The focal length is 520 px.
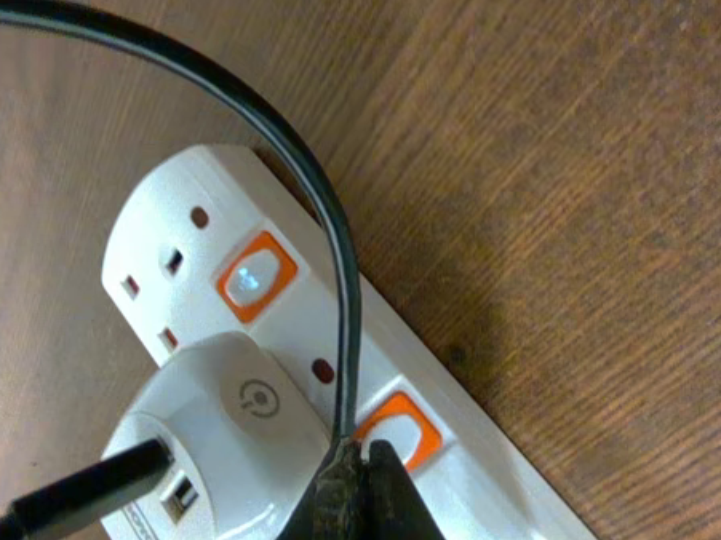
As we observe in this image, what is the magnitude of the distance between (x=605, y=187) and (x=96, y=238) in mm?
199

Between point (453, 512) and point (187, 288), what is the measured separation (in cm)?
9.2

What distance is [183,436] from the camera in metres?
0.106

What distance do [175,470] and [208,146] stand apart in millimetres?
87

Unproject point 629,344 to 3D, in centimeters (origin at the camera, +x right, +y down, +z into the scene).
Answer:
(5.9, 1.6, 11.2)

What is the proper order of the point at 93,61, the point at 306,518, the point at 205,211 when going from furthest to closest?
the point at 93,61
the point at 205,211
the point at 306,518

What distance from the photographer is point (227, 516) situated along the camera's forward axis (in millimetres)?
103

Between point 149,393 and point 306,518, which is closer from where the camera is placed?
point 306,518

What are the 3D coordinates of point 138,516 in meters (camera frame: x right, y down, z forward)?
(-0.052, 0.058, 0.121)

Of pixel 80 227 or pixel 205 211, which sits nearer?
pixel 205 211

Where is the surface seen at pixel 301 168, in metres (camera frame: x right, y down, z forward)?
(-0.011, -0.018, 0.094)

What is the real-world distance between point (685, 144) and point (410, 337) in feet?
0.245

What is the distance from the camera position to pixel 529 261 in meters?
0.122

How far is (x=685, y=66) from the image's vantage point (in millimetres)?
100

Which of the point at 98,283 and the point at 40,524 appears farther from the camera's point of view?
the point at 98,283

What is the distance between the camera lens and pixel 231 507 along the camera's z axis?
10.2 centimetres

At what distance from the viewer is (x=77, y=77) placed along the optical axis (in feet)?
0.692

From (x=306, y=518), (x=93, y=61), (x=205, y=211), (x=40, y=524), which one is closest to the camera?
(x=306, y=518)

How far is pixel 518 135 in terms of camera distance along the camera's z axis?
4.67 inches

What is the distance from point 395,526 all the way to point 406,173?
0.093 metres

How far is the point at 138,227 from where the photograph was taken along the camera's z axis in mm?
157

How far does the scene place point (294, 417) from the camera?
113 millimetres
